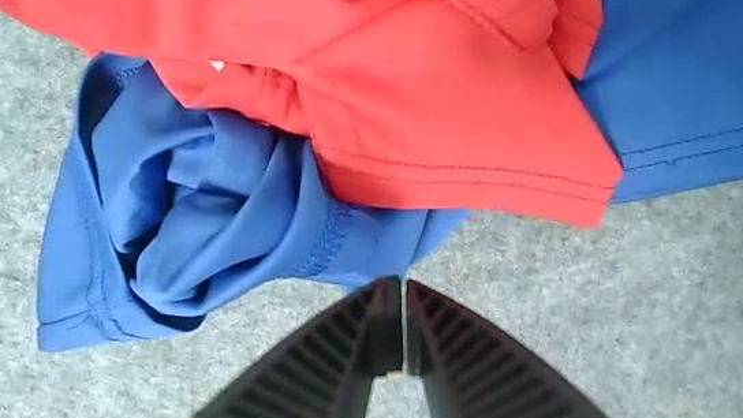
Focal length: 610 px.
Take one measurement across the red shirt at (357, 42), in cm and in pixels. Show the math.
Real size: about 17.3 cm
Edge pixels: (71, 42), (593, 42)
Apparent size = 593 - 71 = 522 px
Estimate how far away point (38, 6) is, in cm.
20.0
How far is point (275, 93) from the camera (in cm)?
18.4
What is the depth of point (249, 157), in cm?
18.2
